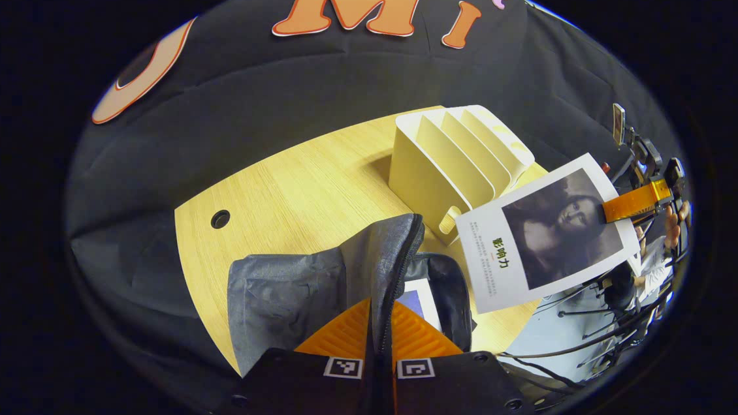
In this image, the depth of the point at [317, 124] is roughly 54.2 cm.
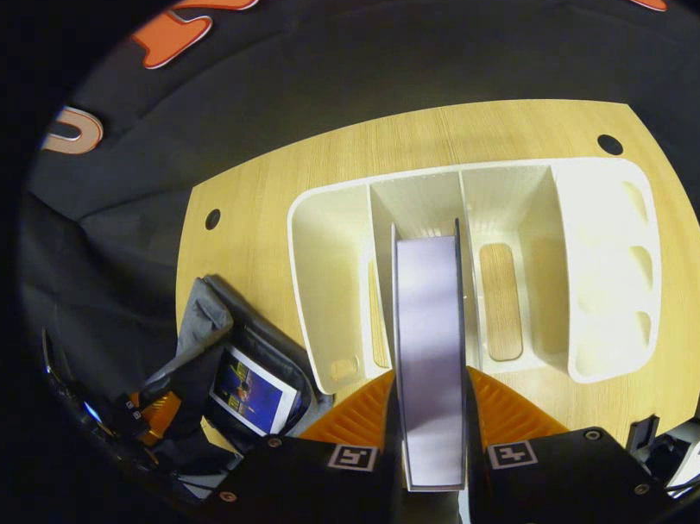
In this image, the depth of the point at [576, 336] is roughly 15.5 cm.
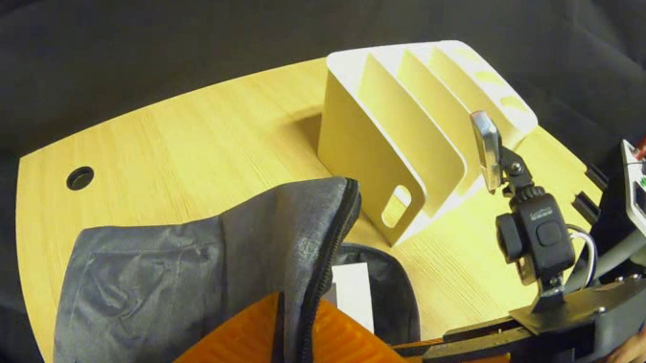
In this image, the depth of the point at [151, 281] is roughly 28.5 cm.
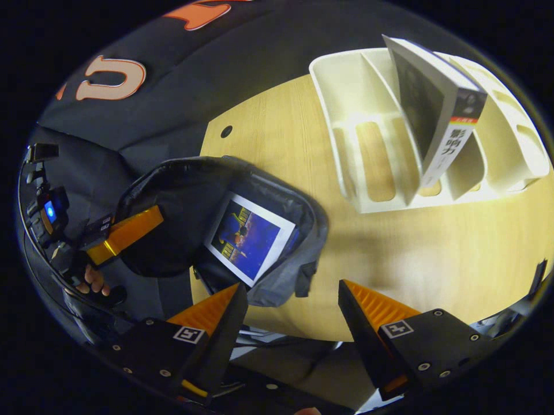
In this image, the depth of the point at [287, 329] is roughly 29.9 cm.
